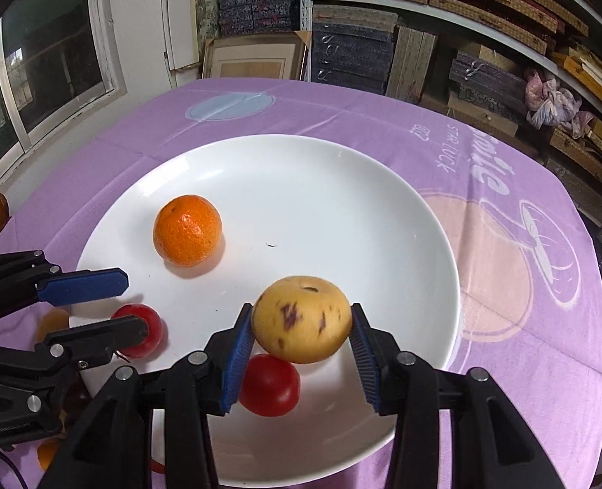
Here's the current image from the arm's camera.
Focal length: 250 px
- What's the depth of the spot at <306, 72> in this frame (m)? Roughly is fine.
- The depth is 1.04 meters.
- What's the depth of the spot at <194, 106> in this frame (m)? Roughly is fine.
- The depth is 0.40 meters.
- What's the depth of the spot at <235, 218> in this frame (m)? Roughly is fine.
- The depth is 0.20 meters.
